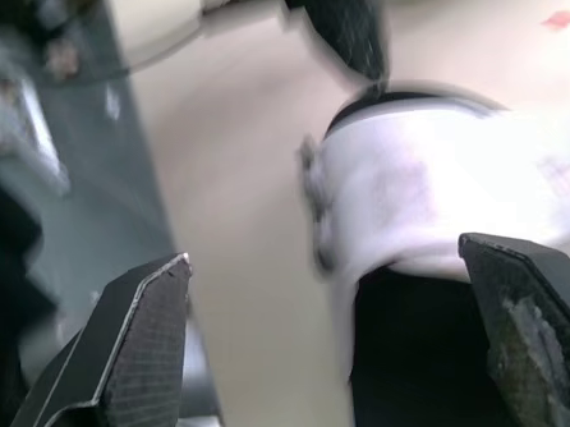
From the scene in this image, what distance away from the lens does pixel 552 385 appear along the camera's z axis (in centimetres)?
6.8

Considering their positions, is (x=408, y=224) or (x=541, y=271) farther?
(x=408, y=224)

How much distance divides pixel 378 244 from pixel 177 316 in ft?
0.205

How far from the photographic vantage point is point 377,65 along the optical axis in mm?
213

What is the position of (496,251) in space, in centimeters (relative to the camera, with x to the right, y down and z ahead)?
(3.6, 0.7, 8.5)

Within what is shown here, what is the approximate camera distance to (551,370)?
0.224 feet

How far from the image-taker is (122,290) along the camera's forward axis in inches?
3.08

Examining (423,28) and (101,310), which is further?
(423,28)

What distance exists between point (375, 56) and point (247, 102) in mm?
106

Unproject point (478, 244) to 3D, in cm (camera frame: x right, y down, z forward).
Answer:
(3.6, 0.6, 9.2)

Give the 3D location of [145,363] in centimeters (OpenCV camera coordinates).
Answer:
(-2.0, 2.2, 7.3)

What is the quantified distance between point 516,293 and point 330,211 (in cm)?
9.2

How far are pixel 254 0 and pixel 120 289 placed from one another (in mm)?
210

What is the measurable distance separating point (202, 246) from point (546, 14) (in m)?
0.224

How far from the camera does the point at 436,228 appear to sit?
0.431 ft

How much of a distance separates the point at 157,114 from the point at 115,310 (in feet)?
0.870

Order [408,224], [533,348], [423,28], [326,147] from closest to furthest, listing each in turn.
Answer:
[533,348] < [408,224] < [326,147] < [423,28]

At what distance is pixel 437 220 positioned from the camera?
0.439ft

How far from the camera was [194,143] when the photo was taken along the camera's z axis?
292 millimetres

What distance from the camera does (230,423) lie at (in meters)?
0.181

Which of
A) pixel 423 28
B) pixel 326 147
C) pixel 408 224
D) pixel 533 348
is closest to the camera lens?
pixel 533 348

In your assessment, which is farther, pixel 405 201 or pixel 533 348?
pixel 405 201

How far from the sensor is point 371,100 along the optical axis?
0.200 metres
